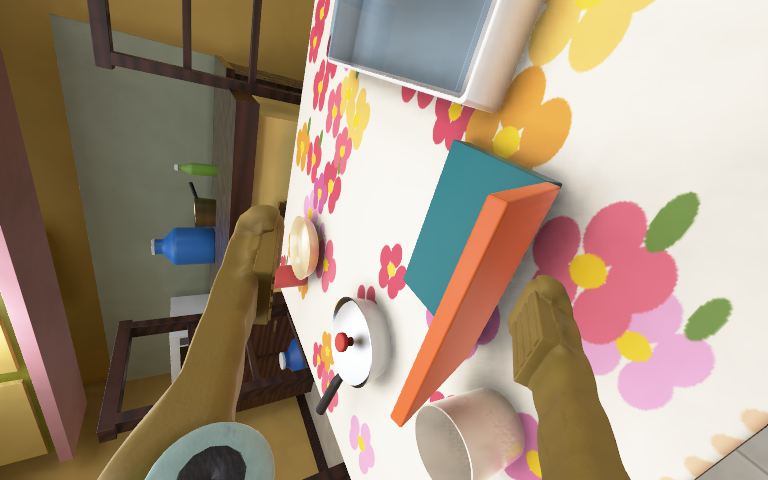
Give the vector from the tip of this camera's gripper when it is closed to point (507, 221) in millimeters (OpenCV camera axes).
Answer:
(70, -24, 65)

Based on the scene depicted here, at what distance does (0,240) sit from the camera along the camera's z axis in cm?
145.5

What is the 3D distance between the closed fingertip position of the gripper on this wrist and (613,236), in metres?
0.237

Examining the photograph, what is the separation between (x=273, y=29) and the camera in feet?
7.274

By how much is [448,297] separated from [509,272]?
0.367ft

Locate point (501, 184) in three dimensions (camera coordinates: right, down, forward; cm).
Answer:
(12.5, -5.9, 33.5)

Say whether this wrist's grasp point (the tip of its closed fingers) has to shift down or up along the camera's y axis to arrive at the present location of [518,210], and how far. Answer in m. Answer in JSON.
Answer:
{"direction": "up", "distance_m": 0.032}

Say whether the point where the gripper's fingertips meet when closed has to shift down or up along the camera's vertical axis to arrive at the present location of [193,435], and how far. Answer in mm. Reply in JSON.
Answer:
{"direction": "down", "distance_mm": 19}

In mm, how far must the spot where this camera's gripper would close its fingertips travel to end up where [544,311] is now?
56

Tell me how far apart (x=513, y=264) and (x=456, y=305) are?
0.359ft

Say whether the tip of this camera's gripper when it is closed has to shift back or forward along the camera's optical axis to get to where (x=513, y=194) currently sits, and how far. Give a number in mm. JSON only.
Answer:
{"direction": "forward", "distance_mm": 69}

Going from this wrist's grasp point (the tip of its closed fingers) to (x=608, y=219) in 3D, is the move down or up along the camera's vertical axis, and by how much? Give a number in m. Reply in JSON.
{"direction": "up", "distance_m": 0.030}

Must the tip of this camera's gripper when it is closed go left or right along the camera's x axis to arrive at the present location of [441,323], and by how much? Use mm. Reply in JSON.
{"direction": "right", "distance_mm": 34}

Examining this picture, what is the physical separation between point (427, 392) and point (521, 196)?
19.4 centimetres

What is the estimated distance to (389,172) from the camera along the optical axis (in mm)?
572

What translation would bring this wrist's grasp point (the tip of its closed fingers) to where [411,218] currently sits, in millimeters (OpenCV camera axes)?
(37, -48, 383)

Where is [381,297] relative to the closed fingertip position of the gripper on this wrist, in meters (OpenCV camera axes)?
(-0.013, 0.097, 0.467)

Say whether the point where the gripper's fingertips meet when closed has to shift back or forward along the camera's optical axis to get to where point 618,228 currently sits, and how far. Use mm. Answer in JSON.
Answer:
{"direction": "forward", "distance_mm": 136}

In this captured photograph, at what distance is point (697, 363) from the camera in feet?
0.756

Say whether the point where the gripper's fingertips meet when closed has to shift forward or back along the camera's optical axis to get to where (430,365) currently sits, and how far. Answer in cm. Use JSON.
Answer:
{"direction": "forward", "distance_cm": 10.9}
